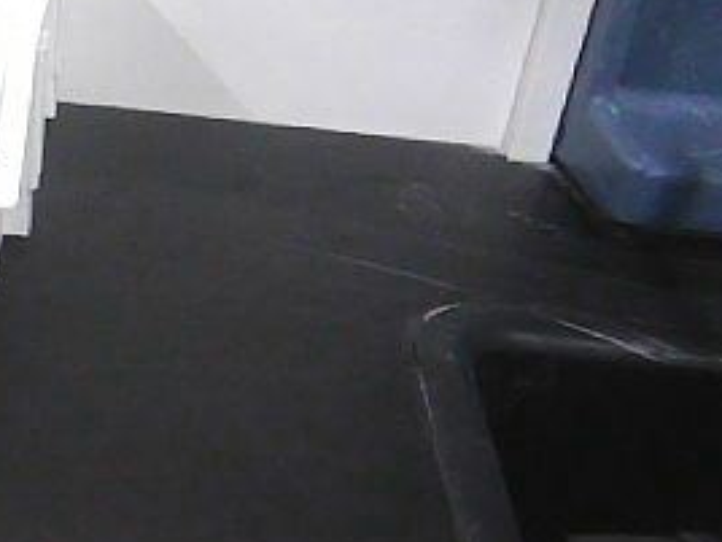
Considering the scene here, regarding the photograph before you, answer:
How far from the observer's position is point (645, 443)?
59.2cm

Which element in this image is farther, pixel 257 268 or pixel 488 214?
pixel 488 214

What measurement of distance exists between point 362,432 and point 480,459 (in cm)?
4.9

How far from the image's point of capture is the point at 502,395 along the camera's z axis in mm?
600

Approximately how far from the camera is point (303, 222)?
70.0 cm

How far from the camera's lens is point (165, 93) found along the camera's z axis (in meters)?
0.785

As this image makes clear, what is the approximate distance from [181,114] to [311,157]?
0.087 metres

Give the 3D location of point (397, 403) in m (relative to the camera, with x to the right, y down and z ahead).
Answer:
(0.015, 0.057, 0.578)

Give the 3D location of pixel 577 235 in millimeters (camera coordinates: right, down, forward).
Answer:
(115, -18, 736)

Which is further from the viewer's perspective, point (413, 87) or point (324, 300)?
point (413, 87)

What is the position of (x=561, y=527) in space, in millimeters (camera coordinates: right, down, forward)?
(77, 101, 534)

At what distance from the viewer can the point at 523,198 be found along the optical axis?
0.764 metres

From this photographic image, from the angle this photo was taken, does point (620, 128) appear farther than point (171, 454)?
Yes

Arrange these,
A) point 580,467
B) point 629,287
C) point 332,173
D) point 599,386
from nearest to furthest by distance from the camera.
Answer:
point 580,467, point 599,386, point 629,287, point 332,173

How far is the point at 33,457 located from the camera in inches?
19.83

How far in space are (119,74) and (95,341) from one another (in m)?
0.250

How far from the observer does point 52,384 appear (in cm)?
54.5

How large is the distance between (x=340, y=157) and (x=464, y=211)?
0.081m

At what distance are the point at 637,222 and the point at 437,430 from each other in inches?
8.18

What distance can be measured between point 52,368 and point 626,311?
28.9 cm

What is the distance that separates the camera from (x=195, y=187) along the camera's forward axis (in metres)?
0.714

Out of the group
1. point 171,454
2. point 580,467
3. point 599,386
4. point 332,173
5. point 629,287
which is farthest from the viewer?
point 332,173

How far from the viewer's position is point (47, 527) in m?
0.471
